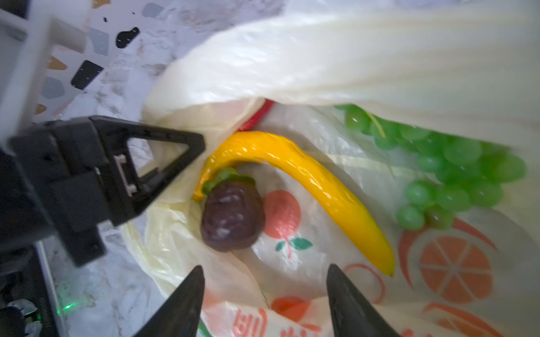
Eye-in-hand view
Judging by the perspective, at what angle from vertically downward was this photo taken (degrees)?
19°
